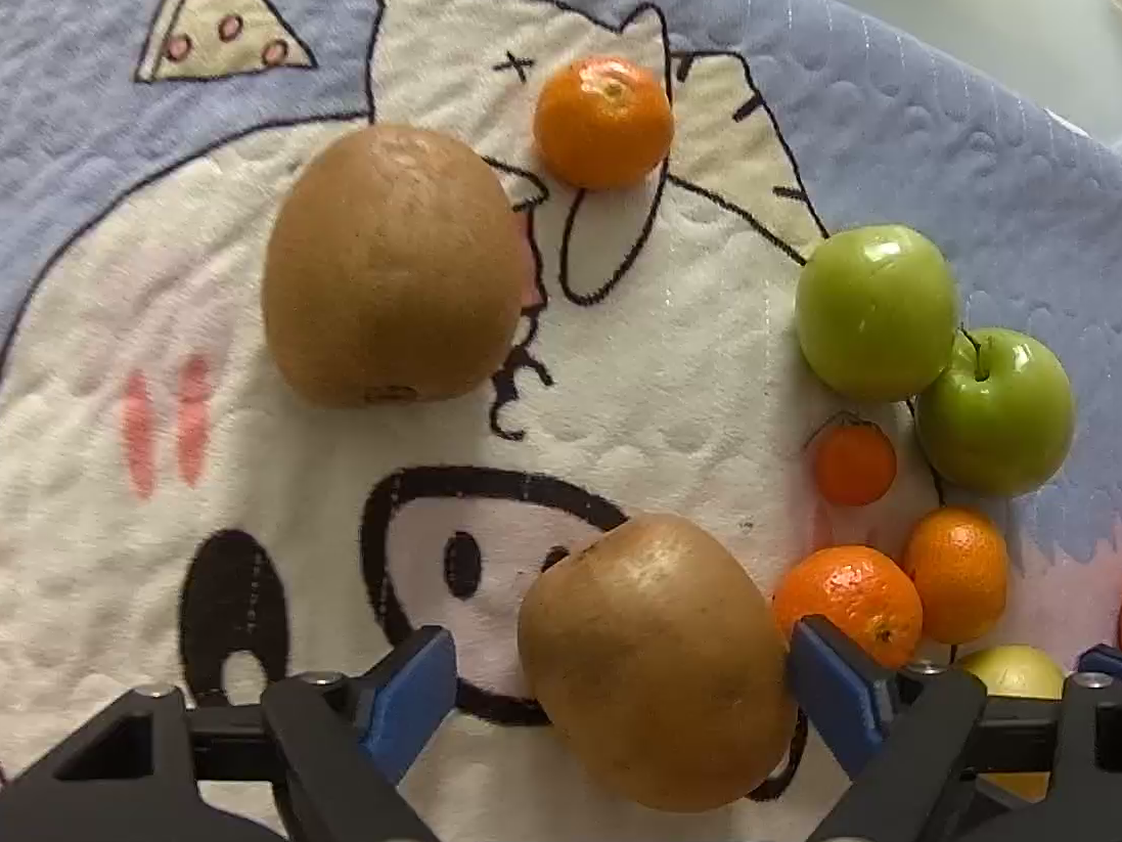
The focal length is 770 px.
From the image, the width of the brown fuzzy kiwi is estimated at 5.2 cm.
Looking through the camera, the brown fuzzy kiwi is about 14.1 cm away.
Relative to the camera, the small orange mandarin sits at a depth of 18.1 cm.
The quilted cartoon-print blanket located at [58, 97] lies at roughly 15.4 cm from the camera.
